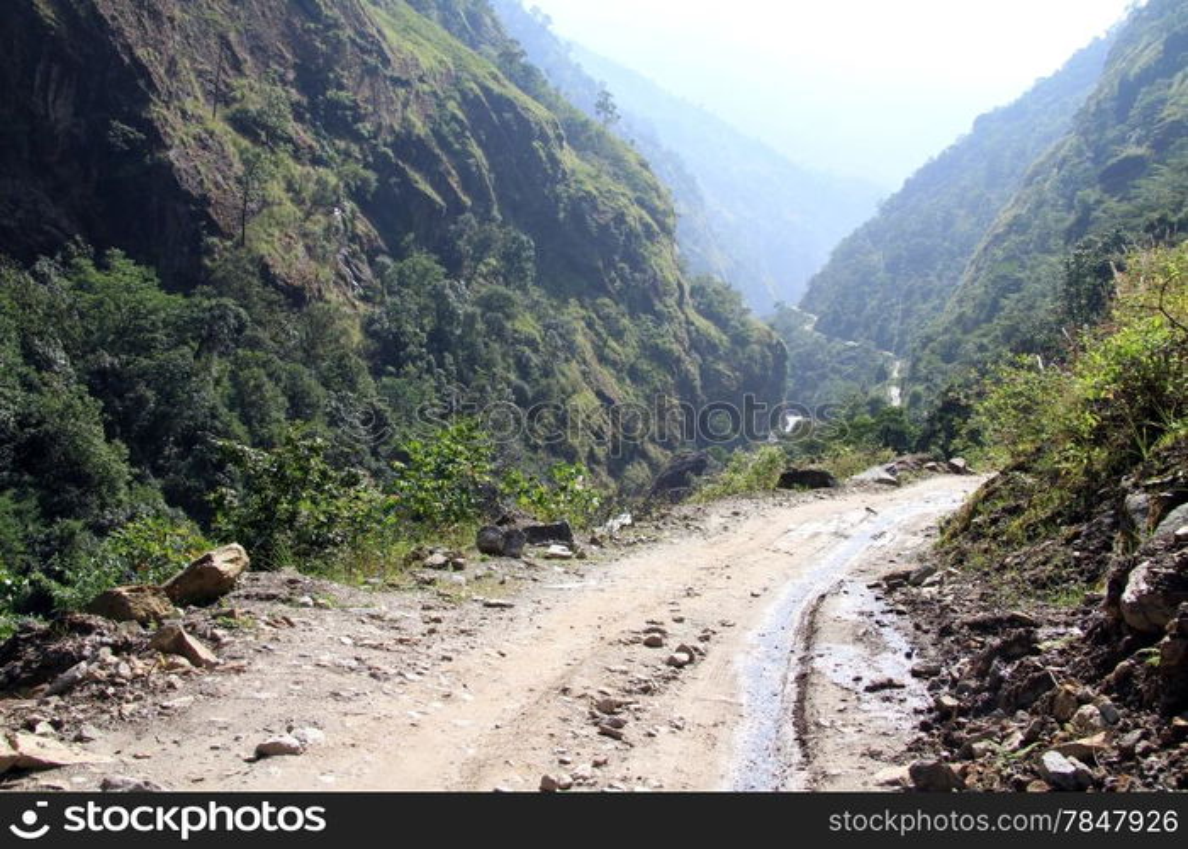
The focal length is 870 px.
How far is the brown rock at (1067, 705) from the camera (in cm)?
437.9
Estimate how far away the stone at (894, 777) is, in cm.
437.1
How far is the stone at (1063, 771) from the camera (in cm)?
376.4
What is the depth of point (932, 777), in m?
4.129
